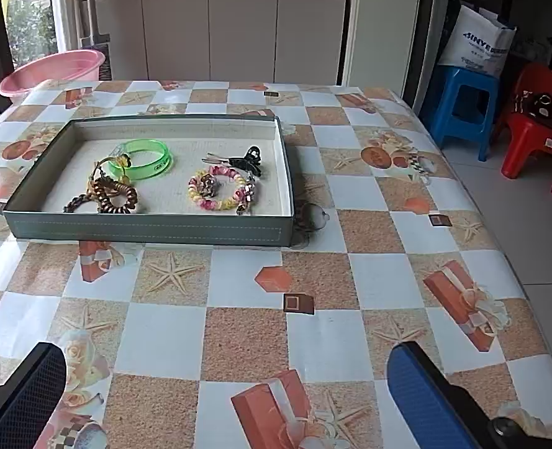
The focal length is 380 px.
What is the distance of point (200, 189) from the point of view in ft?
1.33

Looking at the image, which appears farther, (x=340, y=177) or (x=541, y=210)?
(x=541, y=210)

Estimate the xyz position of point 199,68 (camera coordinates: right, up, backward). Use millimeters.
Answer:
(-335, 718, -1617)

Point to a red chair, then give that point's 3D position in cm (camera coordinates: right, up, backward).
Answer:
(534,125), at (125.6, 47.7, -148.3)

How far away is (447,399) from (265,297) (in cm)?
24.2

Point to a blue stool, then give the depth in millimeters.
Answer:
[462,106], 1677 millimeters

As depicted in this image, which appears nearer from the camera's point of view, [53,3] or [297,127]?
[297,127]

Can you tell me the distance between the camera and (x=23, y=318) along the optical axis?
0.27m

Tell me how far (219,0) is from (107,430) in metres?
1.62

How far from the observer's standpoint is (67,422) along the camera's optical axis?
0.685ft

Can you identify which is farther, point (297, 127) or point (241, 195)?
point (297, 127)

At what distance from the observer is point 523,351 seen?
0.28m

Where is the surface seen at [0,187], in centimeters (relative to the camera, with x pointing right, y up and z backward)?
(-34.2, 5.0, -38.7)

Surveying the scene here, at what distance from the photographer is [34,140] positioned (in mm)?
476

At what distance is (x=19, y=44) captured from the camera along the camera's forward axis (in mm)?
1184

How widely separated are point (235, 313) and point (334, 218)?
0.524 feet

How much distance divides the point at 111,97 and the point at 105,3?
1.13m

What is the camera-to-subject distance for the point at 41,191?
0.39 m

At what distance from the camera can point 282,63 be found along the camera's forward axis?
1.62 metres
